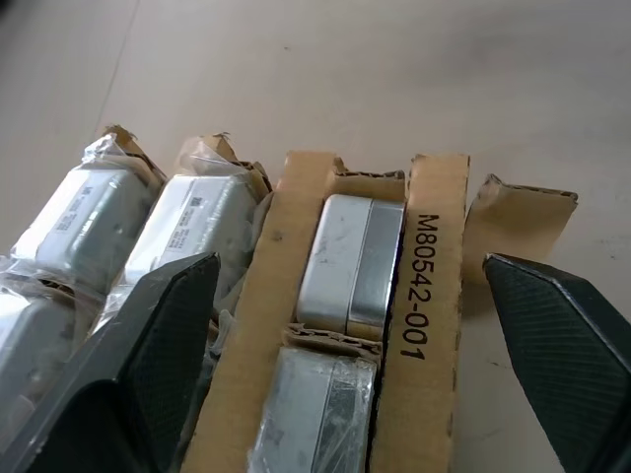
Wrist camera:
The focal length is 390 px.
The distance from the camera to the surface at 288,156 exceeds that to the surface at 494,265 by 34 mm.
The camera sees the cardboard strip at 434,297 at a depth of 101 mm.
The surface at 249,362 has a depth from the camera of 100 mm.
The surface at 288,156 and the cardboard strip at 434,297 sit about 69 mm from each other.
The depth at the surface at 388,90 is 184 mm.
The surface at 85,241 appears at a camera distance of 116 mm.
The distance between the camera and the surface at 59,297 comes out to 110 mm.
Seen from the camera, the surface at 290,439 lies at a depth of 82 mm.
